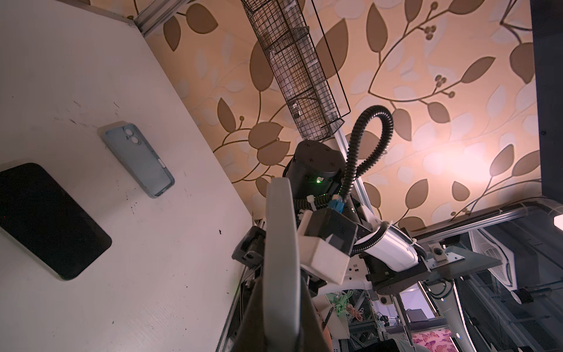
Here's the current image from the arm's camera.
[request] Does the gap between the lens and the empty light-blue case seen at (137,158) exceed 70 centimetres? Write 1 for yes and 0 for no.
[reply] 0
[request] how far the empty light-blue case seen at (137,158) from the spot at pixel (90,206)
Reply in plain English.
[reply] Between the empty light-blue case seen at (137,158) and the spot at pixel (90,206), the distance is 12.5 centimetres.
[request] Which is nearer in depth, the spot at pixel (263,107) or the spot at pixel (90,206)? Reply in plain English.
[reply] Comparing how far the spot at pixel (263,107) and the spot at pixel (90,206) are from the camera, the nearer is the spot at pixel (90,206).
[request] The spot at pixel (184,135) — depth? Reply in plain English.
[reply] Measured from the camera, the spot at pixel (184,135) is 57.1 centimetres away.
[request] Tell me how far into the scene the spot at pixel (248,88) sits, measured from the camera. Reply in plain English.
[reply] The spot at pixel (248,88) sits 64.8 centimetres from the camera.
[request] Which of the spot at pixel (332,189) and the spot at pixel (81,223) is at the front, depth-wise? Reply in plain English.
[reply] Of the two, the spot at pixel (332,189) and the spot at pixel (81,223), the one nearest the camera is the spot at pixel (332,189).
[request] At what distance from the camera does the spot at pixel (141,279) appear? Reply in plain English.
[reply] Seen from the camera, the spot at pixel (141,279) lies at a depth of 33.7 centimetres.
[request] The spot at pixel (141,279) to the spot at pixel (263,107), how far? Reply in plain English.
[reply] A straight line from the spot at pixel (141,279) to the spot at pixel (263,107) would be 53.7 centimetres long.
